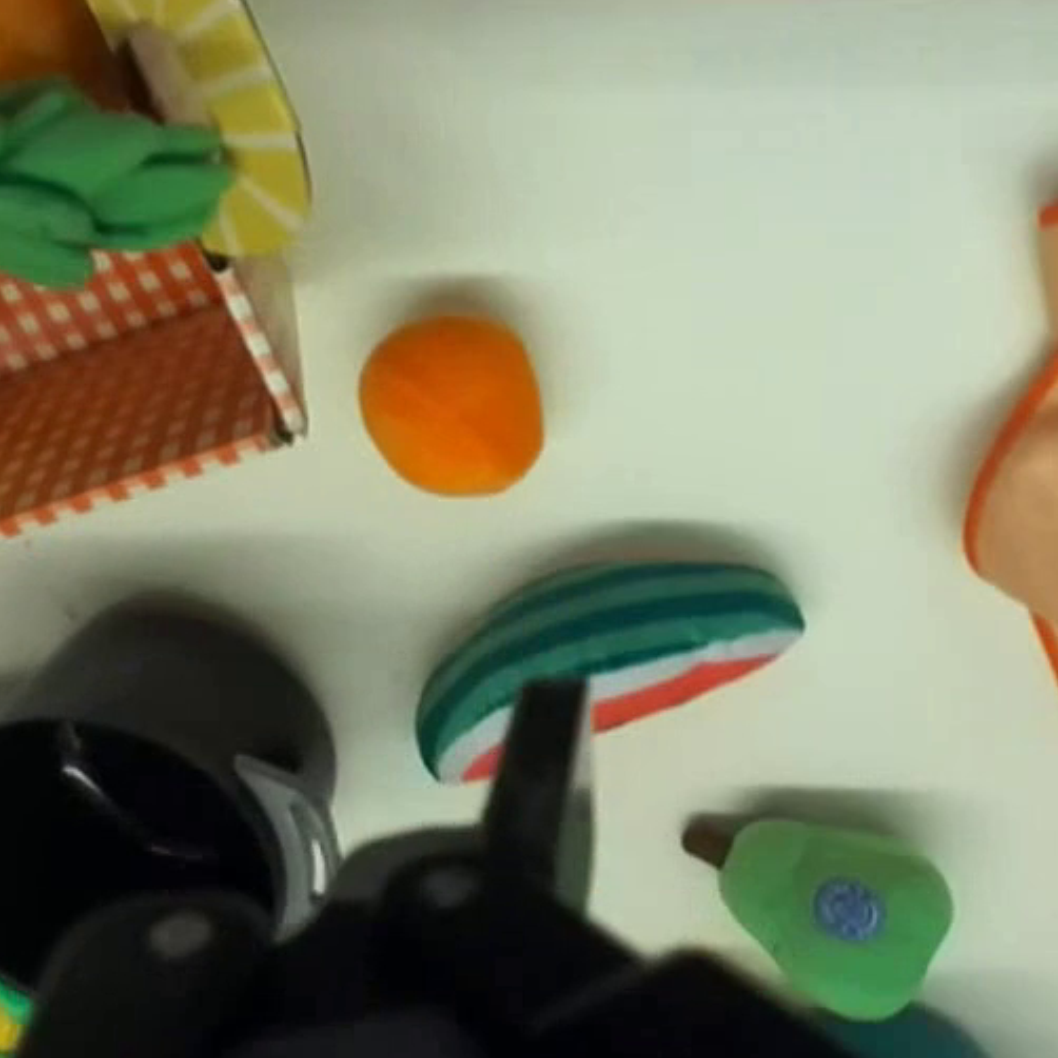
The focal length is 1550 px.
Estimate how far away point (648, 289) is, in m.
0.475
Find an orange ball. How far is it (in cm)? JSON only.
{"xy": [452, 395], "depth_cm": 44.8}
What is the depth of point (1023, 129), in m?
0.452
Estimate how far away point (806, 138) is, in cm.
45.4
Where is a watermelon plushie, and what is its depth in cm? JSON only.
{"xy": [650, 627], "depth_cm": 48.0}
